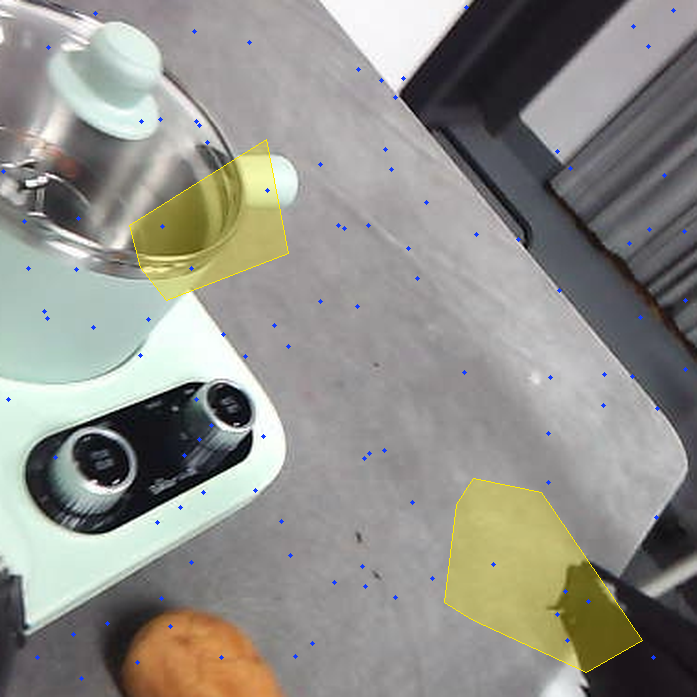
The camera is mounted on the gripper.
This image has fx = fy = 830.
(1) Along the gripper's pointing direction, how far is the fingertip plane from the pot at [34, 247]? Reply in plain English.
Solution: 0.212 metres ahead.
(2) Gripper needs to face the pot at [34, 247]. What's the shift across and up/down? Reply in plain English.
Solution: 0.100 metres to the left and 0.011 metres up.
